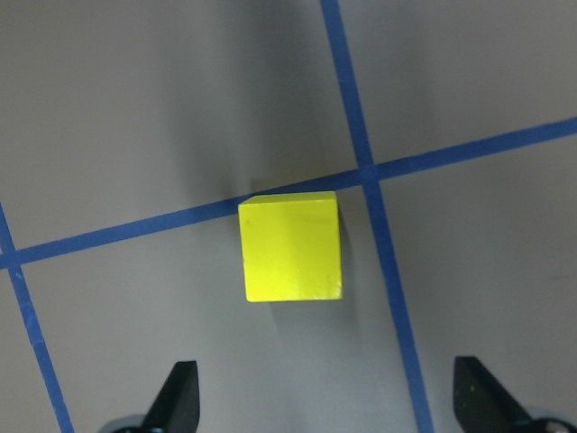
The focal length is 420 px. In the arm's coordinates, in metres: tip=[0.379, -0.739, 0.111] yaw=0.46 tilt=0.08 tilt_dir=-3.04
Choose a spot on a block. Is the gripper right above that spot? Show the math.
Block: pixel (289, 230)
Where the gripper would land: (324, 296)
Gap right in the image ~ -0.016 m
Gap up in the image ~ 0.048 m
Image right, in the arm's axes = (cos(yaw), sin(yaw)) = (cos(0.46), sin(0.46)) = (0.896, 0.444)
Image up, in the arm's axes = (-sin(yaw), cos(yaw)) = (-0.444, 0.896)
Move = gap right * image right + gap up * image up = -0.016 * (0.896, 0.444) + 0.048 * (-0.444, 0.896) = (-0.036, 0.036) m
Target = tip + move = (0.379, -0.739) + (-0.036, 0.036) = (0.343, -0.703) m
Length of the move = sqrt((-0.036)**2 + 0.036**2) = 0.051 m
Lined up (within 0.02 m)? 0.051 >= 0.02, so no
